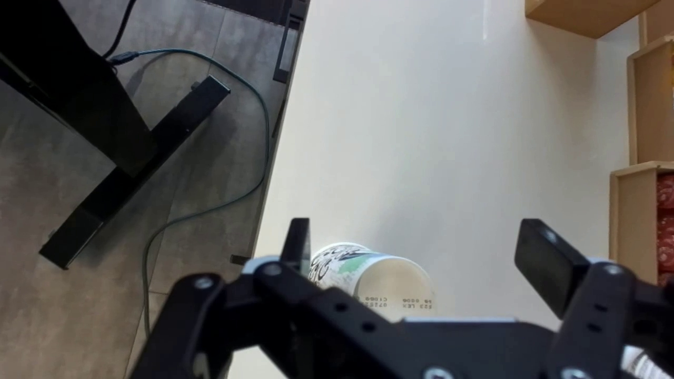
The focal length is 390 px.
Depth of the tabletop at 448,131 from the viewer?
41.4 cm

So which is further, the point at 315,225 or the point at 472,158?
the point at 472,158

distance from camera to the point at 565,341?
7.8 cm

What distance separates the tabletop at 448,131 from the point at 472,158?
3.9 cm

Let me know the depth of the point at 205,248.
114.0 cm

Let me know the depth of the point at 465,235.
39.8 cm

